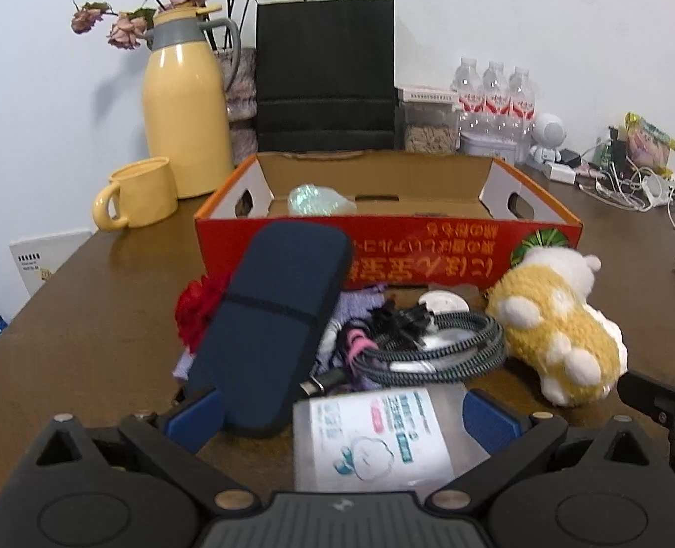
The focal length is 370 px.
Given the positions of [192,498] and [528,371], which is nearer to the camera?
[192,498]

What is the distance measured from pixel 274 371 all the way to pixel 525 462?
146 mm

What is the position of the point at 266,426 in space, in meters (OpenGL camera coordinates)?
(-0.037, -0.079, -0.178)

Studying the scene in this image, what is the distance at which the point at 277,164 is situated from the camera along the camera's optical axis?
18.37 inches

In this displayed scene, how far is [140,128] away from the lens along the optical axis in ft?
2.40

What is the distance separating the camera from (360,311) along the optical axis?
0.27 metres

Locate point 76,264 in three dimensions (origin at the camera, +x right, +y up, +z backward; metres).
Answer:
(-0.330, 0.019, -0.381)

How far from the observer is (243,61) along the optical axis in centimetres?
58.3

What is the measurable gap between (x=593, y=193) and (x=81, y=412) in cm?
81.9

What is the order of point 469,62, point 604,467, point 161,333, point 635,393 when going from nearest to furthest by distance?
1. point 604,467
2. point 635,393
3. point 161,333
4. point 469,62

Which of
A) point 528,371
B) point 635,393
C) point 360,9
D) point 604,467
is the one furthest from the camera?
point 360,9

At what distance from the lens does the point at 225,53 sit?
555 millimetres

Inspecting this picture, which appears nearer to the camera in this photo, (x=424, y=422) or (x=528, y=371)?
(x=424, y=422)

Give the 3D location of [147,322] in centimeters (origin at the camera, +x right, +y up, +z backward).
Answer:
(-16.1, -3.8, -28.1)

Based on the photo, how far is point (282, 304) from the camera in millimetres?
211

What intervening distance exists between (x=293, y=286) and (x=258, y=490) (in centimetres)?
11.8

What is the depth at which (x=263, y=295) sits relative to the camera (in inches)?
8.49

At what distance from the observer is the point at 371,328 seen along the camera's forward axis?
0.23 metres

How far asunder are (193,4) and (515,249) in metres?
0.59

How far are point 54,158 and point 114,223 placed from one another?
636mm

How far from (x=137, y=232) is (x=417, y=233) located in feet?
1.22

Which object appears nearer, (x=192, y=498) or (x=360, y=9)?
(x=192, y=498)

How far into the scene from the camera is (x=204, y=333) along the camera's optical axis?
0.21 m
